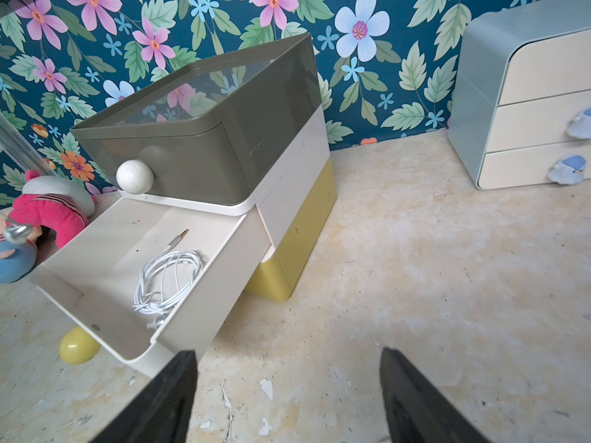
Question: Looking through the camera, which side of the shut grey top tier located at (181, 156) does the yellow bottom tier located at (302, 234) not sit on, right or left?
Answer: Left.

Question: When rendering a z-buffer whose values increase with distance from the camera, which has the larger value, the yellow bottom tier located at (302, 234) or the shut grey top tier located at (181, 156)?
Answer: The yellow bottom tier.

Question: After rotating the image 180 degrees, is the yellow bottom tier located at (302, 234) on the right or left of the shut grey top tier located at (181, 156)?
Answer: Left.

Question: A gripper starting at the camera moves straight at a fixed speed. Which of the shut grey top tier located at (181, 156) or the yellow bottom tier located at (302, 234) takes less time to reach?
Answer: The shut grey top tier.

